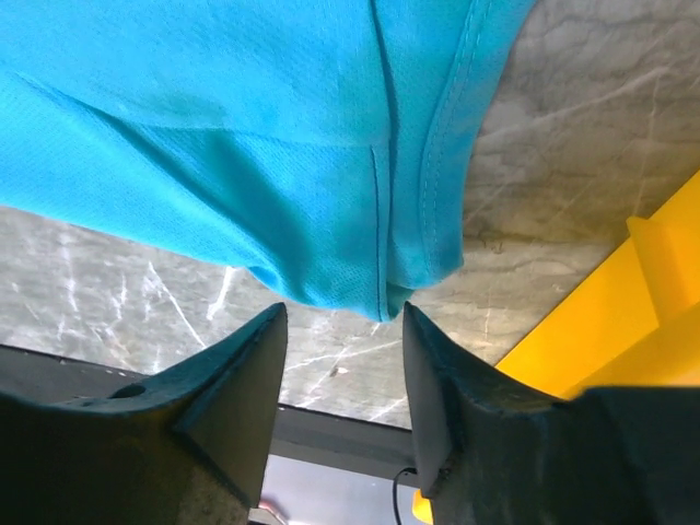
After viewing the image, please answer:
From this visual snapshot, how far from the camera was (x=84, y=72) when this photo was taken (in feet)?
0.396

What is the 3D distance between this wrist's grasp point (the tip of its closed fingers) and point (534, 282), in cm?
7.7

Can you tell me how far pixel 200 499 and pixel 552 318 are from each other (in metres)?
0.145

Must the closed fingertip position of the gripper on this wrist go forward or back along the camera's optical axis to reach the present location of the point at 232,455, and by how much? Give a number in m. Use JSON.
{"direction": "back", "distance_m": 0.061}

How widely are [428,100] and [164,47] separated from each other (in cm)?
7.2

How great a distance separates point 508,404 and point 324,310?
151mm

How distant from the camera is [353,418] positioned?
313mm

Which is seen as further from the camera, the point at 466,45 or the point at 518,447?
the point at 466,45

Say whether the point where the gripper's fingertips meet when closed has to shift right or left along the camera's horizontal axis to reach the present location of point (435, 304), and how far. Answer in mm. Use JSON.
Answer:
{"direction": "right", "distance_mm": 40}

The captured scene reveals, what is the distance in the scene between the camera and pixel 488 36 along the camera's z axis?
10.3cm

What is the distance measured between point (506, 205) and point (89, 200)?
0.479 ft

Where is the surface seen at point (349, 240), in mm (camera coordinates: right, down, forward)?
(-3, -7, 148)

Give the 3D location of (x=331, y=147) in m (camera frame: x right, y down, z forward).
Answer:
(-0.008, -0.033, 0.126)

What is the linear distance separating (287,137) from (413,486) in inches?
14.84

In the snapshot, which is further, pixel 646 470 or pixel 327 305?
pixel 327 305

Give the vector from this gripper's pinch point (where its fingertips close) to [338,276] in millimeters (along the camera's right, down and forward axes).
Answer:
(-2, -13, 7)

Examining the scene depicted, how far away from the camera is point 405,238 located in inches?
5.79

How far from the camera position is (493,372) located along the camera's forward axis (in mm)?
89

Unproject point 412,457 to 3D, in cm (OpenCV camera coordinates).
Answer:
(4.4, 16.0, 34.6)

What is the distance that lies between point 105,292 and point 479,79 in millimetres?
230

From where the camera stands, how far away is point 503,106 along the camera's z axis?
118 millimetres

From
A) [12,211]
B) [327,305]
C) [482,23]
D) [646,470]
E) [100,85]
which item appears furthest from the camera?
[12,211]

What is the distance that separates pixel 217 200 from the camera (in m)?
0.140

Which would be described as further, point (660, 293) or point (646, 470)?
point (660, 293)

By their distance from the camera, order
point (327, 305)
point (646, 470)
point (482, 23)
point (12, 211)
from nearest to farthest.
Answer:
point (646, 470)
point (482, 23)
point (327, 305)
point (12, 211)

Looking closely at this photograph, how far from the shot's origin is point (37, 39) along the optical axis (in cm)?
11.7

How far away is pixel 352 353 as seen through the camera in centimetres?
24.0
